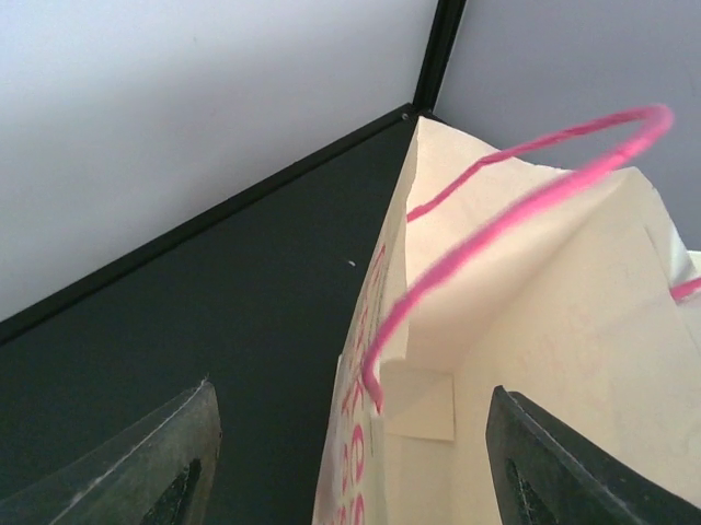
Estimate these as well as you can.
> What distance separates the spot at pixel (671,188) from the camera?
0.541 metres.
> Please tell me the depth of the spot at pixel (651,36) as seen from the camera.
0.477 metres.
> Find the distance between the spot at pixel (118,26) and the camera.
0.328 metres.
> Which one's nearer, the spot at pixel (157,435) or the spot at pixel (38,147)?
The spot at pixel (157,435).
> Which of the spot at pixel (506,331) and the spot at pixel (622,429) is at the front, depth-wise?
The spot at pixel (622,429).
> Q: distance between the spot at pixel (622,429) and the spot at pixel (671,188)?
0.486 metres.
